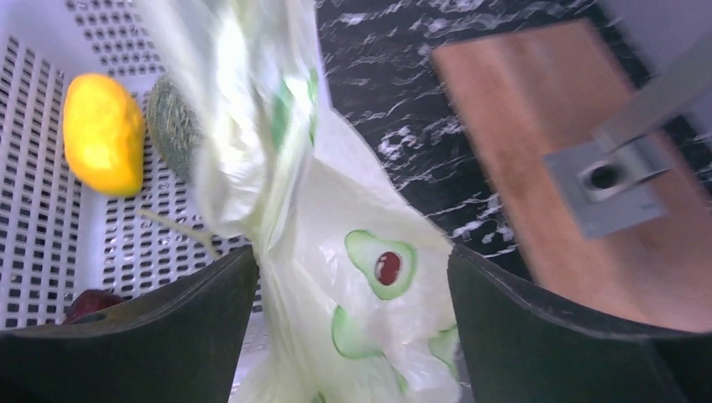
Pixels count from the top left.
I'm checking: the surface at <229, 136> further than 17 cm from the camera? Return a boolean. False
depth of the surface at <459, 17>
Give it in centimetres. 48.2 cm from the camera.
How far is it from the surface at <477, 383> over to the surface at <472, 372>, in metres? Around 0.005 m, point to point.
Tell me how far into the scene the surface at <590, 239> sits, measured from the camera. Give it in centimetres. I'd estimate 36.7 cm.
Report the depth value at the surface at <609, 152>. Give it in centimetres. It's about 34.5 cm away.
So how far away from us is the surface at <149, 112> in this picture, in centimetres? Close to 27.0 cm.
